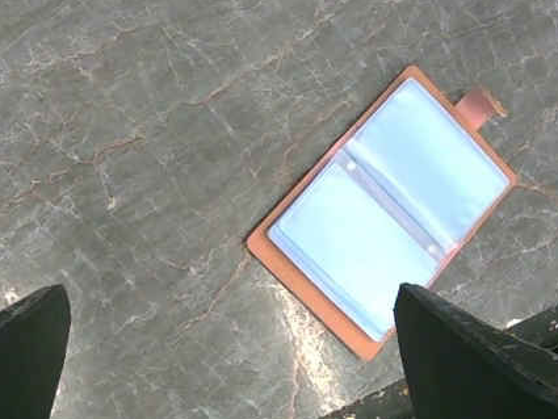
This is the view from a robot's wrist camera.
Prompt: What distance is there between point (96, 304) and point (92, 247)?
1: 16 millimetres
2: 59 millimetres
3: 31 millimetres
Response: 3

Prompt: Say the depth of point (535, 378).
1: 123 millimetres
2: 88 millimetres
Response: 2

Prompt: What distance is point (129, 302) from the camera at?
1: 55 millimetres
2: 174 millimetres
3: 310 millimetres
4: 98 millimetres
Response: 3

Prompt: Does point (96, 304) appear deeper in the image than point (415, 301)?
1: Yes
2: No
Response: 1

